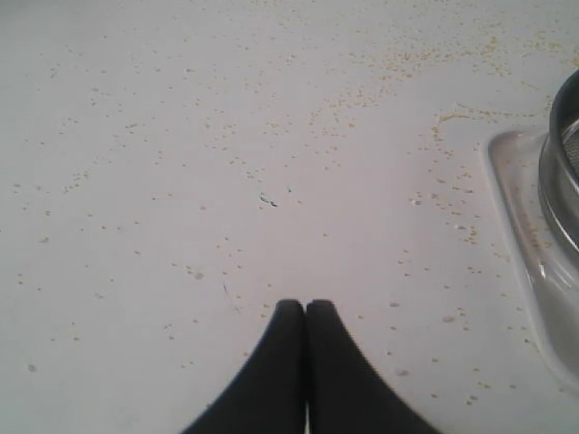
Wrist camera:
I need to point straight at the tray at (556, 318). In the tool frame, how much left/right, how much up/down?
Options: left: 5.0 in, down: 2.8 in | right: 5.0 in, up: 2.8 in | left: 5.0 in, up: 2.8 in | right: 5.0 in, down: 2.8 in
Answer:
right: 5.0 in, down: 2.8 in
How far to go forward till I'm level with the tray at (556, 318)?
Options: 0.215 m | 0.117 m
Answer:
0.117 m
